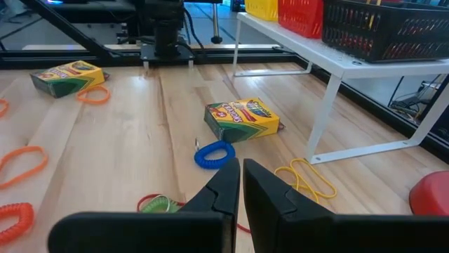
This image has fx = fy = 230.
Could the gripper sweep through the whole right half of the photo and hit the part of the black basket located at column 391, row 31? Yes.
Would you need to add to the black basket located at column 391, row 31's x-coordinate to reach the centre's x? No.
